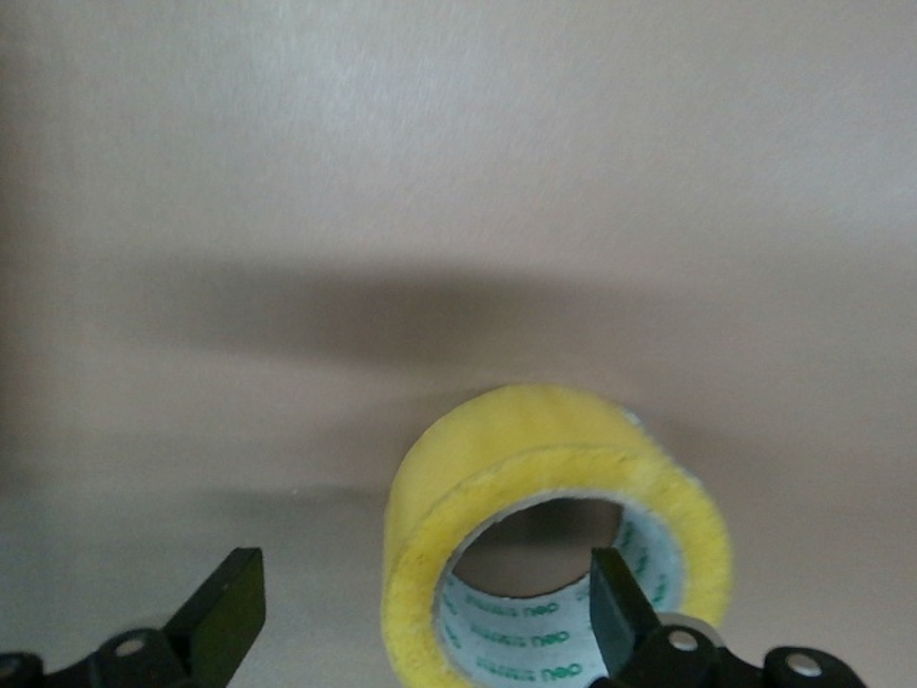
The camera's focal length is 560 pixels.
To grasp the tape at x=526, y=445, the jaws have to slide right.
